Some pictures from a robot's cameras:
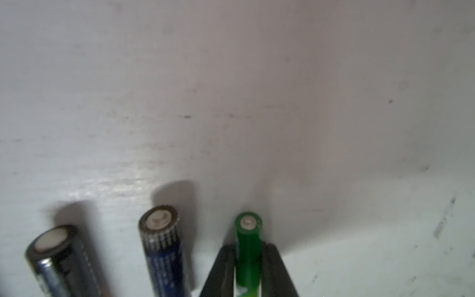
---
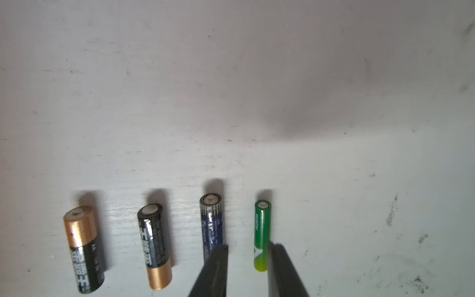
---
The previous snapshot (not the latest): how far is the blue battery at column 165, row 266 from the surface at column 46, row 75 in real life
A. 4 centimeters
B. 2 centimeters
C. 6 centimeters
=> C.
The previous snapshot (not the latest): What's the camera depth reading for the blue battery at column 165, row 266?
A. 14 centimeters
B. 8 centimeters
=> B.
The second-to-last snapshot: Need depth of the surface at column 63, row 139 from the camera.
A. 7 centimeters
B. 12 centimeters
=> A.
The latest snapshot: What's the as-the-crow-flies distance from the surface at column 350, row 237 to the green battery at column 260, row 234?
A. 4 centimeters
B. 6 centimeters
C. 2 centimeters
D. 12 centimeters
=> B.
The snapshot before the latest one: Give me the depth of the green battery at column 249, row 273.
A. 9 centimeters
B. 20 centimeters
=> A.
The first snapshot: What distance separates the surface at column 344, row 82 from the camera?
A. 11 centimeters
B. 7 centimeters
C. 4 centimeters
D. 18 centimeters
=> B.
